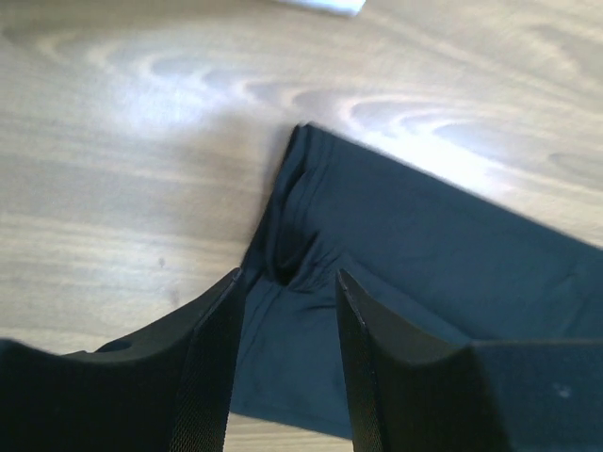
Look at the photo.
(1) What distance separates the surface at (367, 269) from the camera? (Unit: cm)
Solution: 24.9 cm
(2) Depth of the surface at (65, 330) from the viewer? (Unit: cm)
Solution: 21.4 cm
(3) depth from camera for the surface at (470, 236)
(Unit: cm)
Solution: 26.0 cm
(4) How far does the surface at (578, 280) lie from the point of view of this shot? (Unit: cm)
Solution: 29.1 cm
